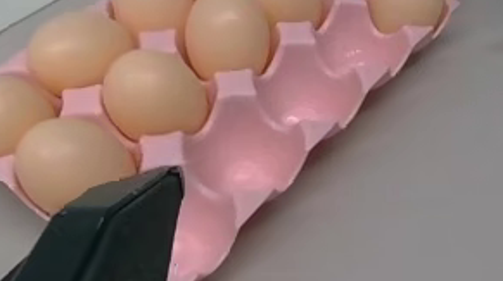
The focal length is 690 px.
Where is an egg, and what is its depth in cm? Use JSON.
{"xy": [70, 154], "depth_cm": 24.3}
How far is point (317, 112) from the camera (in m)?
0.30
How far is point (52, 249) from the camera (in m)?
0.07
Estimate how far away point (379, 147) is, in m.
0.32
